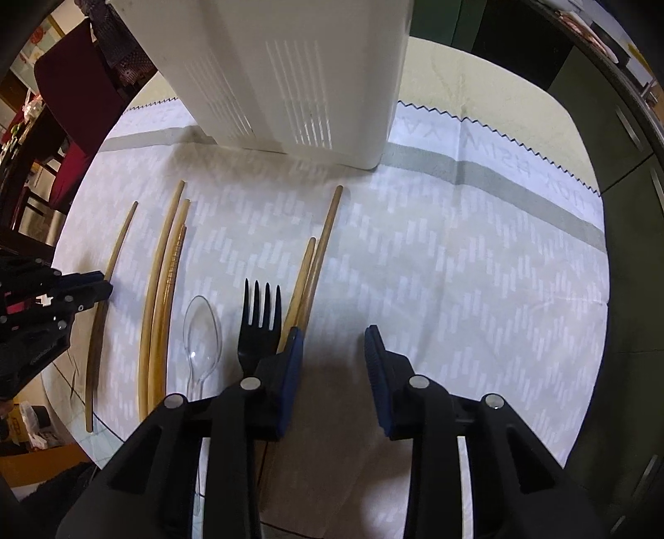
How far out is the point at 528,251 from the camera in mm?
138

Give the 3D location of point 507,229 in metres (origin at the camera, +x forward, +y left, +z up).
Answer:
(0.143, -0.122, 0.030)

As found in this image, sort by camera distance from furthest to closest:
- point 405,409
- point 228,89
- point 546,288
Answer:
point 546,288, point 228,89, point 405,409

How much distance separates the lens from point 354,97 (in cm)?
9.6

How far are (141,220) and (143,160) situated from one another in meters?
0.075

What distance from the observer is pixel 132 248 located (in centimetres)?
16.4

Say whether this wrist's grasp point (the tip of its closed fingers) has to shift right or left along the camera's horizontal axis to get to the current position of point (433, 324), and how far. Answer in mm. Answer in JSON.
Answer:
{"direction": "right", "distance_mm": 58}

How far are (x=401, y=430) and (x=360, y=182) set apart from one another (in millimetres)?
142

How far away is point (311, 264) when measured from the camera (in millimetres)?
149

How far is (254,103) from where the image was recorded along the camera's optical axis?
0.115m

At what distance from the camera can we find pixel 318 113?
114 mm

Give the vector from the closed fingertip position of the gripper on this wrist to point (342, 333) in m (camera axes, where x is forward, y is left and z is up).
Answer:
(0.010, -0.006, 0.003)

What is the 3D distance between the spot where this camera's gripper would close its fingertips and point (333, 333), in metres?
0.011

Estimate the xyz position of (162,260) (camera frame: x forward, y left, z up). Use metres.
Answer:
(0.158, 0.122, 0.010)

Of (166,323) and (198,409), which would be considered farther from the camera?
(166,323)

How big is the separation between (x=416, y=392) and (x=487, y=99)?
10.39 inches

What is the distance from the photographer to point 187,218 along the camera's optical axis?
0.163 m

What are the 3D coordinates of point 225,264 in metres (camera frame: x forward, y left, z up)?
(0.153, 0.066, 0.006)

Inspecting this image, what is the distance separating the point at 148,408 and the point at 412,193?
0.799 feet

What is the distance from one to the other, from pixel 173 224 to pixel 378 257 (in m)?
0.147

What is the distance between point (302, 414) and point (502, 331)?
13.1cm

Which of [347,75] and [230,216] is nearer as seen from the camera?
[347,75]

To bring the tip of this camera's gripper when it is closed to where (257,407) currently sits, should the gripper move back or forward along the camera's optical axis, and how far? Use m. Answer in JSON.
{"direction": "back", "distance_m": 0.058}

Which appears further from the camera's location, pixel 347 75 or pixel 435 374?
pixel 435 374

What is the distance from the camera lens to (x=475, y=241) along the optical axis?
0.143 metres

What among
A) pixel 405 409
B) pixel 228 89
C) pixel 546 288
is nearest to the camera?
pixel 405 409

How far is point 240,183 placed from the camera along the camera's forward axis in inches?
6.50
